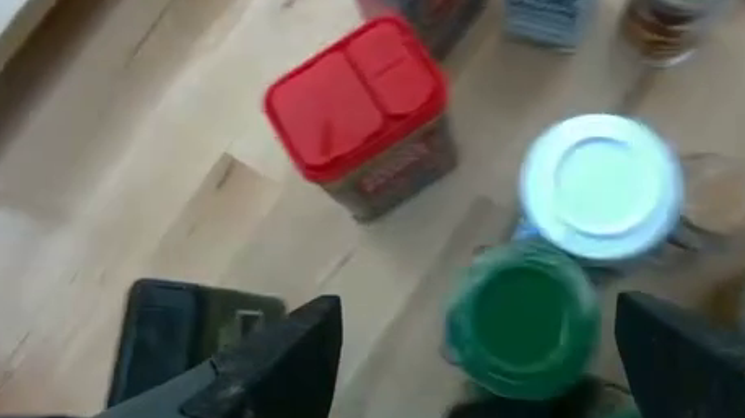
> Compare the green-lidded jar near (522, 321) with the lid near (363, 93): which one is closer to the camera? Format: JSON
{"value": "green-lidded jar"}
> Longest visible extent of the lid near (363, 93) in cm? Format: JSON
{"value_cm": 6.4}
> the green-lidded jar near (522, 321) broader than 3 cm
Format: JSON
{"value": true}
